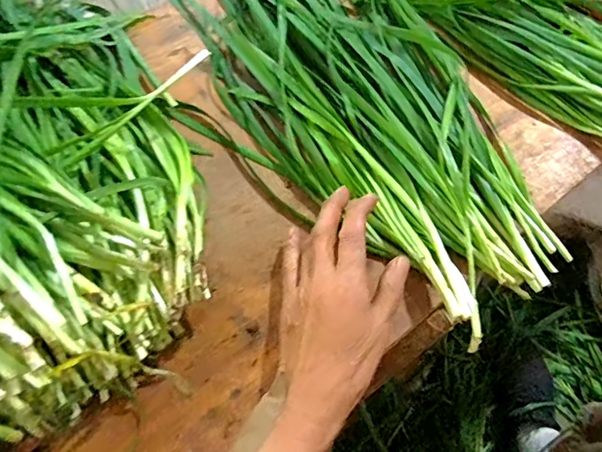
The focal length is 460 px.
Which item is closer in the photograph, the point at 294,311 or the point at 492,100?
the point at 294,311

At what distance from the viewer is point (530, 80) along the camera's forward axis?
0.41 metres

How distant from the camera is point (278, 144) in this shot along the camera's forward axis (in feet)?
1.37

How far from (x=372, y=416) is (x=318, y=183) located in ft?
1.45

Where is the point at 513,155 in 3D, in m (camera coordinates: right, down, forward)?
(0.189, -0.063, 0.381)

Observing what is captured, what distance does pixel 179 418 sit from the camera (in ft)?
1.10

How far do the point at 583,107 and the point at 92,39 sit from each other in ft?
1.54

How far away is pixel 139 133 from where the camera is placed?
1.348 ft

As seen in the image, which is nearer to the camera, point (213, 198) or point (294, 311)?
point (294, 311)

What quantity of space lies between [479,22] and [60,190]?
0.40 m

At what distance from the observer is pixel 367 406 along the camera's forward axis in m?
0.69

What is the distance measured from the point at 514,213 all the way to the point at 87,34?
42.8 cm

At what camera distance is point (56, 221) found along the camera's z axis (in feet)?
1.07

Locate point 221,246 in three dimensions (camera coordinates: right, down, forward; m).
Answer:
(-0.061, 0.015, 0.391)

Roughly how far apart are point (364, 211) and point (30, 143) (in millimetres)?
257

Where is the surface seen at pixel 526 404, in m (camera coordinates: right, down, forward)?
(0.338, 0.265, 0.661)

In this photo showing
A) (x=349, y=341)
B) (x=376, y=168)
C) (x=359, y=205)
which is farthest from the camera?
(x=376, y=168)

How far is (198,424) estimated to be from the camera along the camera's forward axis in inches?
13.10

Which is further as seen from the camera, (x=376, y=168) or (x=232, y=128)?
(x=232, y=128)

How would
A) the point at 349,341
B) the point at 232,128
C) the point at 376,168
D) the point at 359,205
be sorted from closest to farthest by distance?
the point at 349,341, the point at 359,205, the point at 376,168, the point at 232,128

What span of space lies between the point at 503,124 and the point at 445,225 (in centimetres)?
13.3

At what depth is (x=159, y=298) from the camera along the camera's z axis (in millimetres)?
335

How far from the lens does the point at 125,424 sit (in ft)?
1.12
